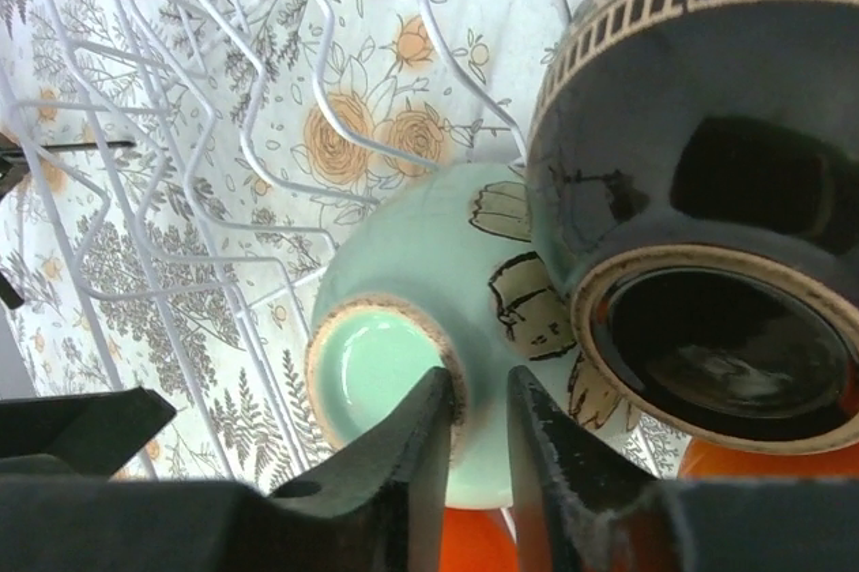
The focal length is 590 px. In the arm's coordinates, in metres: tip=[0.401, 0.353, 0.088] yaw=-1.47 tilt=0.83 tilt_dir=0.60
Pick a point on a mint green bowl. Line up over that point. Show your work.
Mint green bowl: pixel (439, 297)
Spot straight below the gripper: (478, 377)
Gap right in the image ~ -0.011 m
Gap up in the image ~ 0.020 m
Image right, in the arm's axes = (cos(yaw), sin(yaw)) = (cos(-1.47), sin(-1.47)) = (0.101, -0.995)
Image up, in the arm's axes = (-sin(yaw), cos(yaw)) = (0.995, 0.101)
Move = gap right * image right + gap up * image up = -0.011 * (0.101, -0.995) + 0.020 * (0.995, 0.101) = (0.019, 0.013) m
New position = tip + move = (0.401, 0.353) + (0.019, 0.013) = (0.420, 0.366) m
Length of the move = sqrt(0.019**2 + 0.013**2) = 0.023 m
Already lined up (within 0.02 m)? 0.023 >= 0.02, so no
